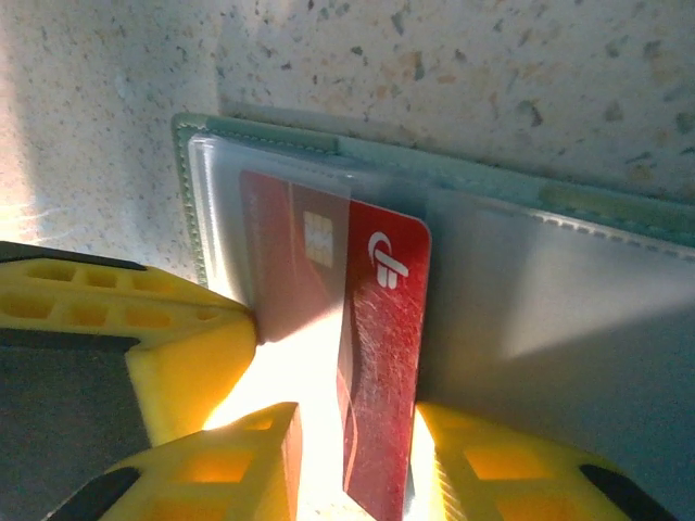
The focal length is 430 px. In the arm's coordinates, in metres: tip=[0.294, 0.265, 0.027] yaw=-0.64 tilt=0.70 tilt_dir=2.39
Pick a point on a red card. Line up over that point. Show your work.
Red card: at (386, 359)
Spot straight below the gripper: (381, 400)
Error right in the image ≈ 0.002 m
Error up in the image ≈ 0.013 m
Image right, in the arm's axes = (cos(yaw), sin(yaw)) = (cos(-0.64), sin(-0.64)) = (0.802, -0.597)
Image up, in the arm's axes = (-sin(yaw), cos(yaw)) = (0.597, 0.802)
Move = error right × image right + error up × image up = 0.002 × (0.802, -0.597) + 0.013 × (0.597, 0.802) = (0.009, 0.009) m
Target = tip + move = (0.294, 0.265) + (0.009, 0.009) = (0.303, 0.274) m
Length of the move = √(0.009² + 0.009²) = 0.013 m
Lined up to begin with (within 0.02 m)? 0.013 < 0.02, so yes
